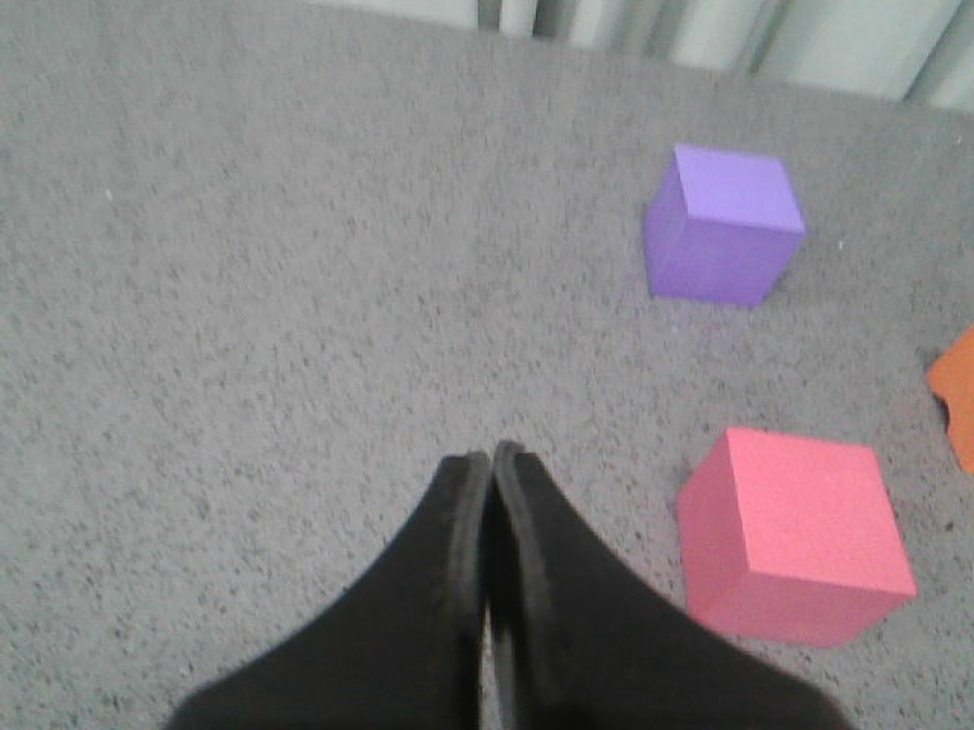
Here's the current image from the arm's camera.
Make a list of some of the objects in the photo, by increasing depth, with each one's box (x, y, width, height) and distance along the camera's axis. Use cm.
- pink cube: [677, 427, 239, 219]; 26.2 cm
- purple cube: [644, 144, 161, 162]; 37.6 cm

